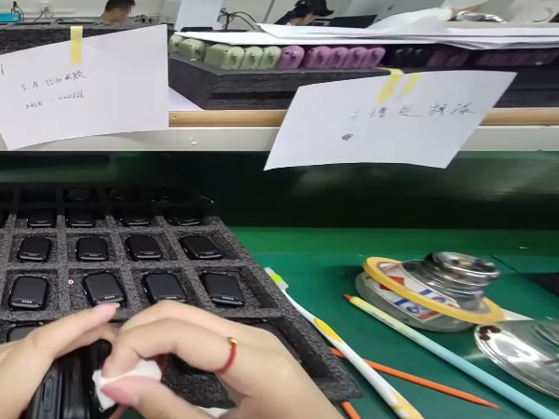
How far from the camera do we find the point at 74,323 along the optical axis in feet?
0.480

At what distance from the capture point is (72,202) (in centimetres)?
38.4

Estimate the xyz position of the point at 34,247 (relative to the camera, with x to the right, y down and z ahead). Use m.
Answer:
(-0.239, 0.072, 0.290)

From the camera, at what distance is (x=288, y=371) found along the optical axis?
0.166 metres

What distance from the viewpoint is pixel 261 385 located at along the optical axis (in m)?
0.156

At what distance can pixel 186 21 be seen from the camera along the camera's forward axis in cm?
205.0

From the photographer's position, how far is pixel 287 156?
334 millimetres

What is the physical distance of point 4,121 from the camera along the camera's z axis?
0.546 ft

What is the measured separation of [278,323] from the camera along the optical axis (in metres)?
0.365

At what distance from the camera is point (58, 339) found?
0.136m

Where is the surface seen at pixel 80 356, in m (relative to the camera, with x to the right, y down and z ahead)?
(-0.092, 0.114, 0.157)

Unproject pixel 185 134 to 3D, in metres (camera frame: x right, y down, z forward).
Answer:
(-0.060, -0.085, 0.273)
